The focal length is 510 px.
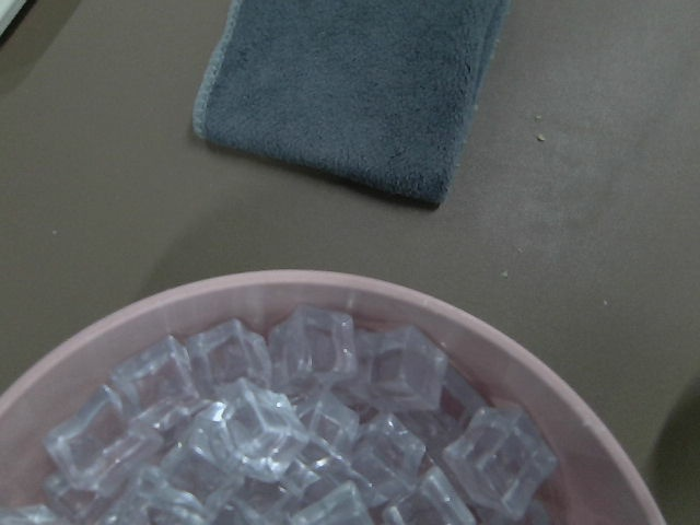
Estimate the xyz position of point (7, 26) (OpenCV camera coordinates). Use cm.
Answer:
(-17.4, -11.8, 25.4)

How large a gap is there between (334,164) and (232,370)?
0.107 metres

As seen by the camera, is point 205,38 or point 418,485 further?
point 205,38

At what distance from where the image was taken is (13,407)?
0.152 m

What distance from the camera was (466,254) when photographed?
0.770 feet

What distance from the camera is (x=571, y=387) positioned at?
0.738 feet

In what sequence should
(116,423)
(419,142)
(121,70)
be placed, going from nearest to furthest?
(116,423)
(419,142)
(121,70)

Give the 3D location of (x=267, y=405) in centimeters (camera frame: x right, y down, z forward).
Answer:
(-2.7, 4.6, 16.3)

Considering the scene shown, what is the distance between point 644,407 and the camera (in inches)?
8.83

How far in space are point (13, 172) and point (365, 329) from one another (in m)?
0.195

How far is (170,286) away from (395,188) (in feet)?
0.370

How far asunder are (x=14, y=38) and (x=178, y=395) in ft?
0.696

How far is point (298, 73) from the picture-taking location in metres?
0.238

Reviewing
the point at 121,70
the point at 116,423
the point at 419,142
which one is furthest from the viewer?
the point at 121,70

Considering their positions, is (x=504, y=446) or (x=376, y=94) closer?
(x=504, y=446)

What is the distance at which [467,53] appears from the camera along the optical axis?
232 millimetres

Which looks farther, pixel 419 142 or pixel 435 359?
pixel 419 142

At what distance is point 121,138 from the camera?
0.802 feet

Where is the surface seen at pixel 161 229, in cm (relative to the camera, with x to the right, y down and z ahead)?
(-8.9, -1.5, 23.8)

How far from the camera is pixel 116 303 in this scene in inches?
9.16

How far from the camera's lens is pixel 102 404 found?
158mm

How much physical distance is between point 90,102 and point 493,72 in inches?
7.80

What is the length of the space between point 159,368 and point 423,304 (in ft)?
0.285
